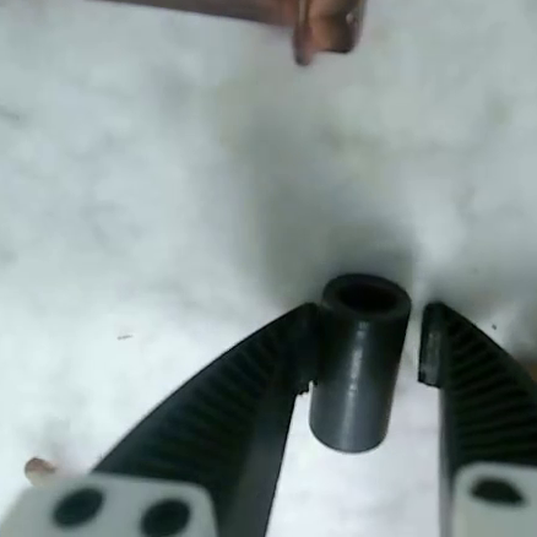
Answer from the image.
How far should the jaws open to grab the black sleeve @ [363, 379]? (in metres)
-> 0.017 metres.
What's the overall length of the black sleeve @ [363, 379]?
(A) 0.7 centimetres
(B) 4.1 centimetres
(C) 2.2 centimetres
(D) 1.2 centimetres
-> (B)
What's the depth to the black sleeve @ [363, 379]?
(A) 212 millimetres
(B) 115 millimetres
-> (B)
